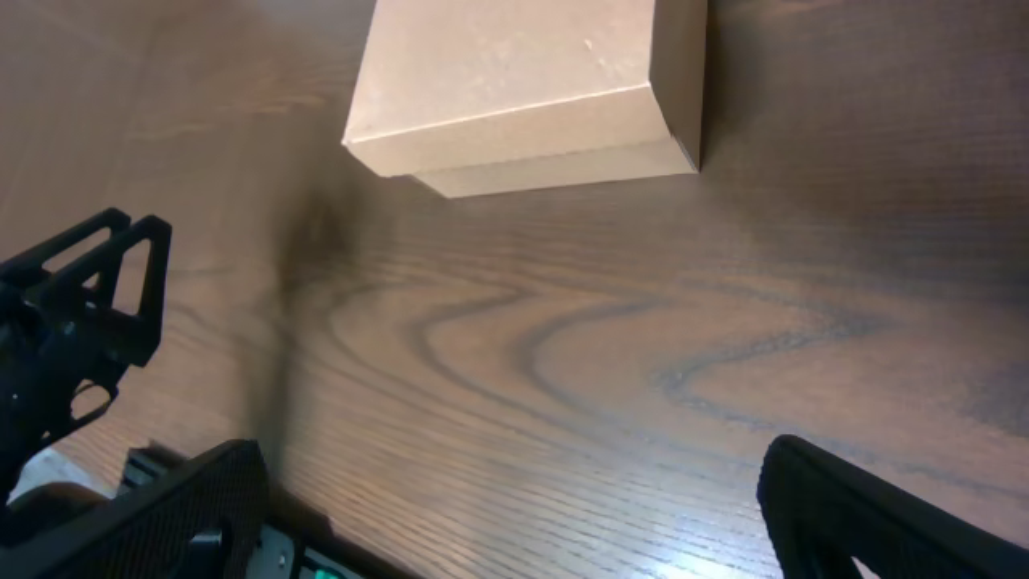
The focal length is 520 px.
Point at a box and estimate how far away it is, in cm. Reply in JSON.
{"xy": [523, 94], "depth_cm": 25.5}
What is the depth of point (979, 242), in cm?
23.2
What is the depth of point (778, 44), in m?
0.299
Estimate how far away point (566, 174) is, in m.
0.331
